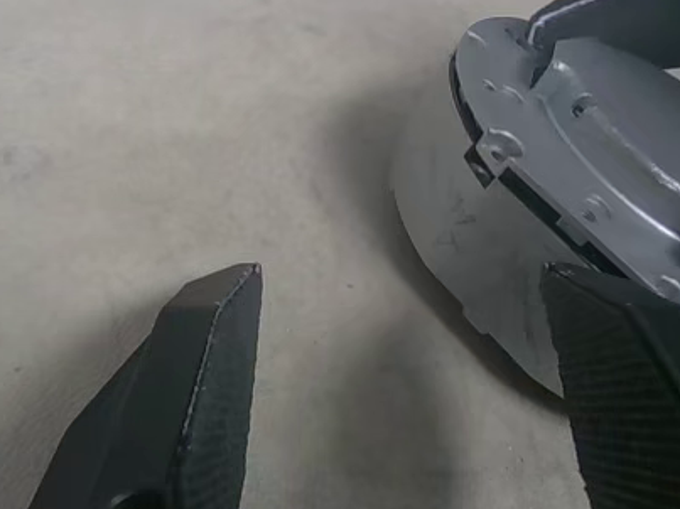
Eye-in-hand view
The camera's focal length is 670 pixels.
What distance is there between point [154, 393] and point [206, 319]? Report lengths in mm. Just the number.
14
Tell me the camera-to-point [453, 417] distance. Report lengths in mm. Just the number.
116
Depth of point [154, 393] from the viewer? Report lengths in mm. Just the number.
69
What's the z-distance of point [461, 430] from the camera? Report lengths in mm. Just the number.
115
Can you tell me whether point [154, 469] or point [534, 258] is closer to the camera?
point [154, 469]
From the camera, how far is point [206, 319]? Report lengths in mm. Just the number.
81
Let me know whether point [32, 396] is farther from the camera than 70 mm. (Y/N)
Y
